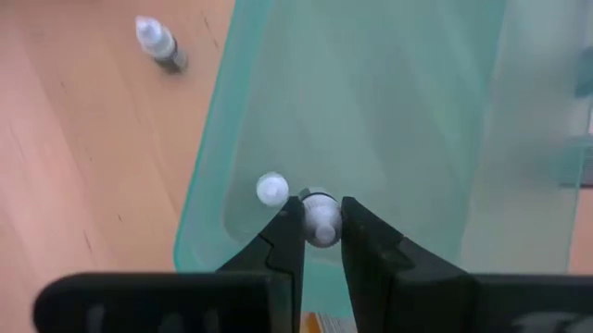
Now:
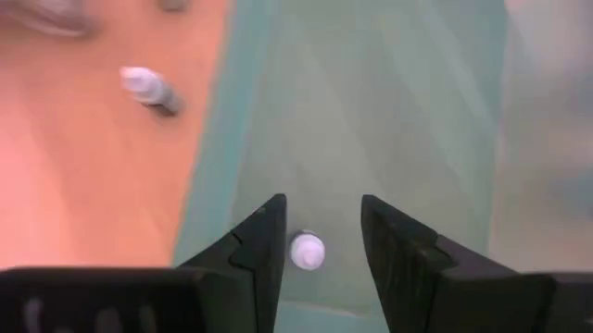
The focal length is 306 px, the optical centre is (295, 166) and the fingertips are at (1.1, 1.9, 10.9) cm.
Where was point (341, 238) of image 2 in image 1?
[341, 194]
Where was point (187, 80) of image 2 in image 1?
[192, 35]
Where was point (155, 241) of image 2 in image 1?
[162, 191]
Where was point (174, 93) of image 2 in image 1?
[179, 49]
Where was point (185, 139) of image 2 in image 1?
[191, 95]
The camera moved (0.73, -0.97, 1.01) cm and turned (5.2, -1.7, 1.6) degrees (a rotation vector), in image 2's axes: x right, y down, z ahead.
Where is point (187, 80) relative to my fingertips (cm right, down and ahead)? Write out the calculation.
Same point in image 1: (192, 35)
Lens distortion: small
Corrected for the turn = (192, 35) rotated by (-5.2, 1.7, -1.6) degrees = (202, 70)
Shift in x = 202 - 187 = 15 px
Pixels from centre = 202 - 295 = -93 px
Depth = (focal length · move right - pixels from centre · move ahead) / shift = (306 · 0.73 - (-93) · 1.01) / 15 = (223.38 - (-93.93)) / 15 = 317.31 / 15 = 21.2 cm
Right of the camera = (x - centre x) · depth / focal length = (187 - 295) · 21.2 / 306 = -7.5 cm
Down from the camera = (y - centre y) · depth / focal length = (80 - 166) · 21.2 / 306 = -6.0 cm
From the fingertips = (right, down, depth) - fingertips = (-7.5, -6.0, 21.2) - (1.1, 1.9, 10.9) = (-8.6, -7.9, 10.3) cm
Between the fingers? no
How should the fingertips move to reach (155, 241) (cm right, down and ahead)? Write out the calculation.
Same point in image 1: (162, 191)
Lens distortion: small
Corrected for the turn = (162, 191) rotated by (-5.2, 1.7, -1.6) degrees = (172, 222)
Shift in y = 222 - 241 = -19 px
Pixels from centre = 222 - 166 = 56 px
Depth = (focal length · move down - pixels from centre · move ahead) / shift = (306 · (-0.97) - 56 · 1.01) / (-19) = (-296.82 - 56.56) / (-19) = -353.38 / (-19) = 18.6 cm
Right of the camera ≈ -8.6 cm
Down from the camera ≈ 4.7 cm
From the fingertips = (right, down, depth) - fingertips = (-8.6, 4.7, 18.6) - (1.1, 1.9, 10.9) = (-9.7, 2.8, 7.7) cm
Between the fingers? no
